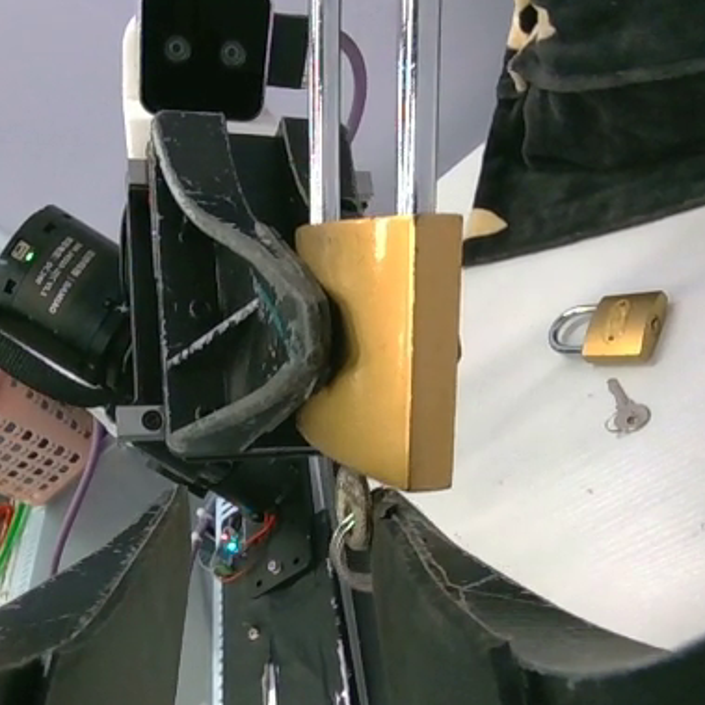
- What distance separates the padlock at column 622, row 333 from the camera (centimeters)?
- 44.6 centimeters
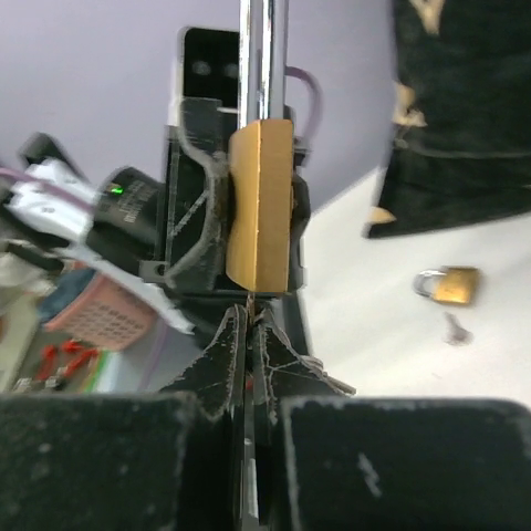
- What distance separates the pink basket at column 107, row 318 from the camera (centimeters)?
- 93.2 centimeters
